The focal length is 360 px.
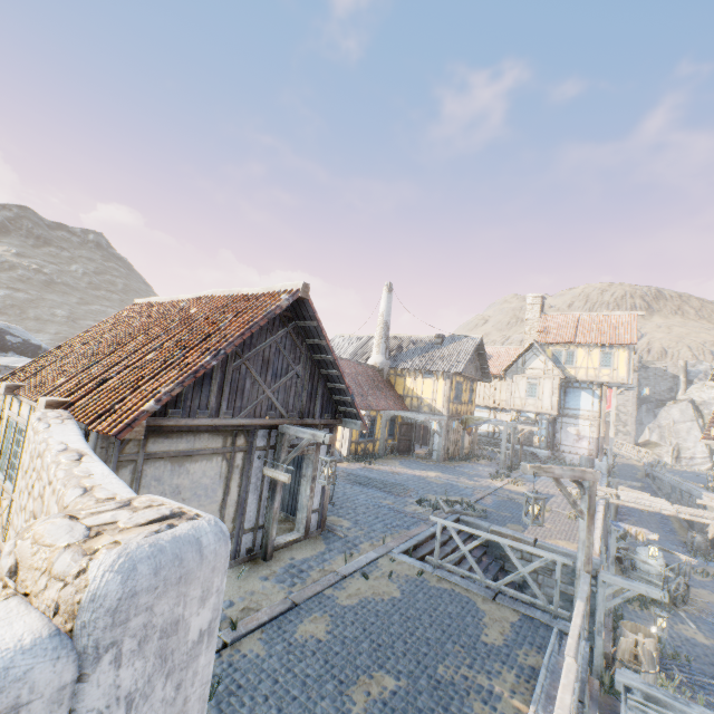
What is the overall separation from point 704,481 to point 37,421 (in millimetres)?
42831

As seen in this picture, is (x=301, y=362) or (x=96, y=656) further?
(x=301, y=362)

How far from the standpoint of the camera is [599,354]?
28.2m

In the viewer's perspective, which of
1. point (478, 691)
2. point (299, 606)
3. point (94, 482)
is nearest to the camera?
point (94, 482)

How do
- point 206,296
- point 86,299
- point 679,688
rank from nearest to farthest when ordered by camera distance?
1. point 206,296
2. point 679,688
3. point 86,299

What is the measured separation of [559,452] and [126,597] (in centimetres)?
3358

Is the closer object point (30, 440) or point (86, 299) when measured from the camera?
point (30, 440)

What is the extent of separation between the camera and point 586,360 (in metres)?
28.7

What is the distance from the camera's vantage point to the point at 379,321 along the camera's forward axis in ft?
86.2

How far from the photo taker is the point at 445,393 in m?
23.6

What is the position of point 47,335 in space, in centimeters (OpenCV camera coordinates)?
(-4561, -320, 5259)

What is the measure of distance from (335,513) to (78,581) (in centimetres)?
1090

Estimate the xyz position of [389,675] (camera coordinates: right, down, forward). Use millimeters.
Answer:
(471, 4555, 5105)

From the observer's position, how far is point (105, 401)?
581 cm

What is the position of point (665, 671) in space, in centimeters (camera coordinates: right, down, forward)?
(933, 950, 1080)

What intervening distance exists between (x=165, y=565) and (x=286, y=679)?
15.9 ft

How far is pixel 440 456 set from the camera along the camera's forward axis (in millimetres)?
22953

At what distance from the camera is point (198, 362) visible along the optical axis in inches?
232

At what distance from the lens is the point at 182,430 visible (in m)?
6.42

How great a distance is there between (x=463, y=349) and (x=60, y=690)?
82.8ft

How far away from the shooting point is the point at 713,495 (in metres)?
22.5

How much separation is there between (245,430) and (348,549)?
13.6 ft

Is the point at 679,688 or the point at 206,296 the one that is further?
the point at 679,688
